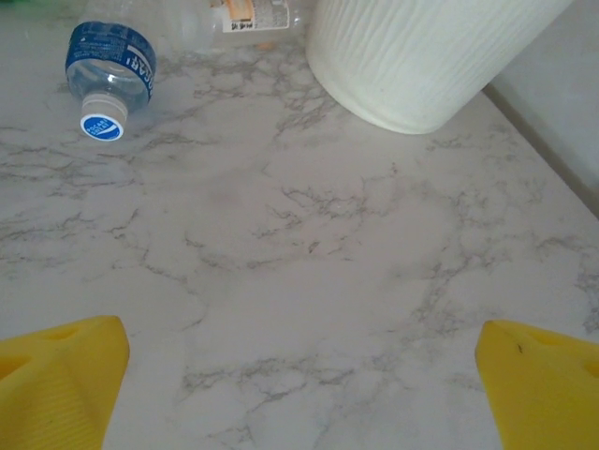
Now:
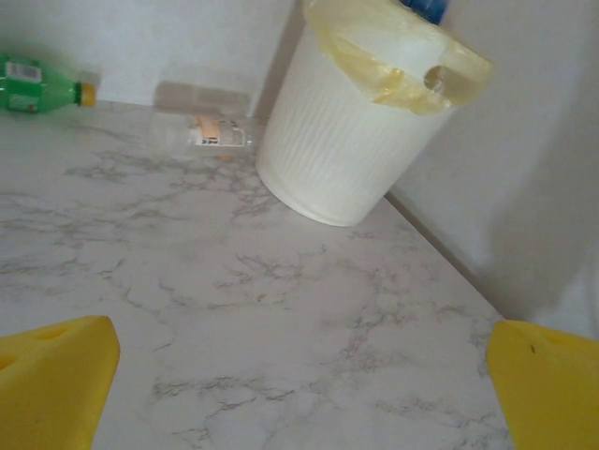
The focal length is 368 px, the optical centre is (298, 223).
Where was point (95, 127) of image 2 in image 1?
[93, 15]
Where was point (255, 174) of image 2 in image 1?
[306, 67]
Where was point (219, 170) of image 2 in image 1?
[258, 64]
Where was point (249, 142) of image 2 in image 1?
[296, 19]
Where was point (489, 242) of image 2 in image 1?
out of view
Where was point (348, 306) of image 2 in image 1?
[424, 248]
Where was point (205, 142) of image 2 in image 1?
[236, 28]
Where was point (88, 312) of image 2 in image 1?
[99, 286]
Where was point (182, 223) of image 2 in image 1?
[211, 149]
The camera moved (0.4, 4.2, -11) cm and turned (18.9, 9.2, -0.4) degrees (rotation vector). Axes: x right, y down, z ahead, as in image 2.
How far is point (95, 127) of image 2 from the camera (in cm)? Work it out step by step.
Same point in image 1: (93, 15)
Lens distortion: small
With the camera's turn undone = (93, 15) rotated by (-18.9, -9.2, 0.4) degrees = (41, 140)
Disparity in x = 41 - 95 = -54 px
Pixels from centre = 41 - 298 = -257 px
Depth = (focal length * move right - pixels from centre * move ahead) / disparity = (368 * 0.4 - (-257) * (-11)) / (-54) = (147.2 - 2827) / (-54) = -2679.8 / (-54) = 49.6 cm
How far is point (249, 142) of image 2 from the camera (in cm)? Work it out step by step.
Same point in image 1: (296, 19)
Lens distortion: small
With the camera's turn undone = (296, 19) rotated by (-18.9, -9.2, 0.4) degrees = (240, 156)
Disparity in y = 156 - 142 = 14 px
Pixels from centre = 156 - 223 = -67 px
Depth = (focal length * move down - pixels from centre * move ahead) / disparity = (368 * 4.2 - (-67) * (-11)) / 14 = (1545.6 - 737) / 14 = 808.6 / 14 = 57.8 cm
